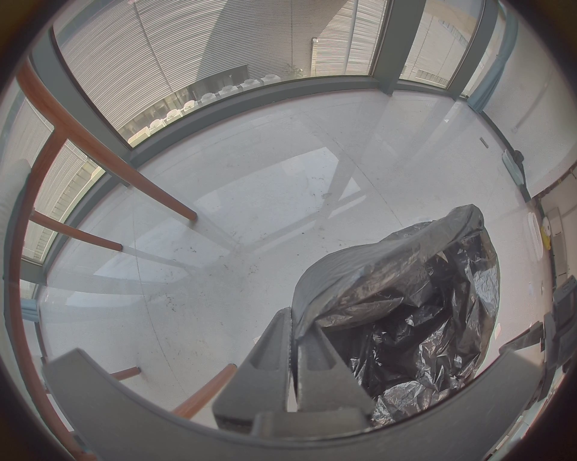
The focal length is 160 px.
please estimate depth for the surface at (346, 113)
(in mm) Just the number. 625
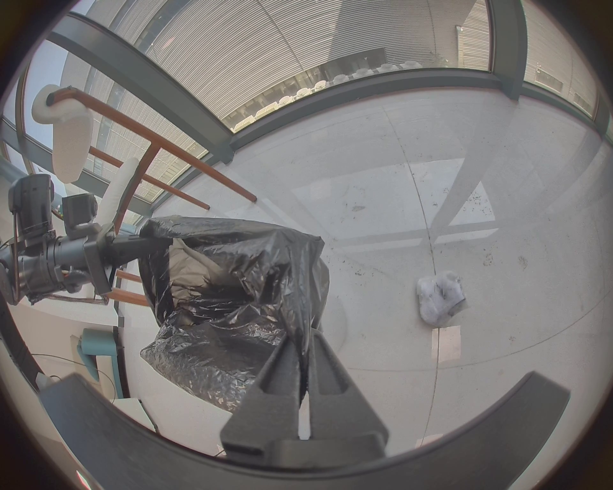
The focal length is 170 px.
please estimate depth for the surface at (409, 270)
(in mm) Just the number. 330
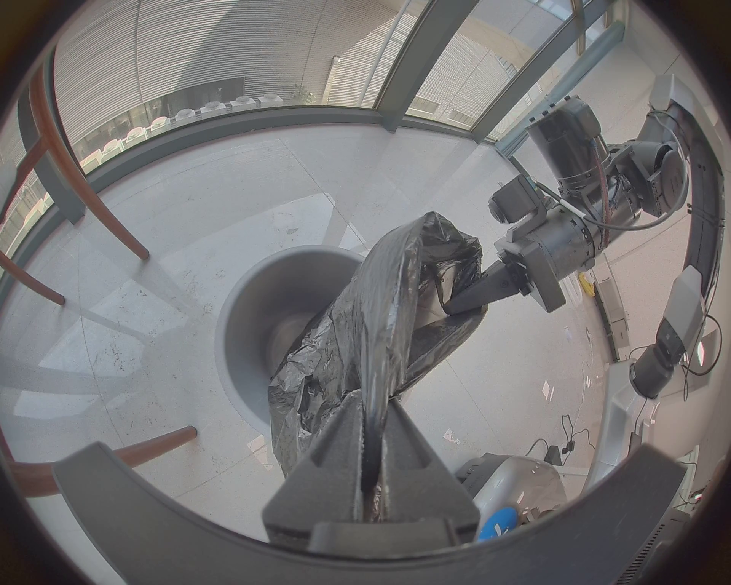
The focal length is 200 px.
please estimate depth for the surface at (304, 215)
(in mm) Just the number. 559
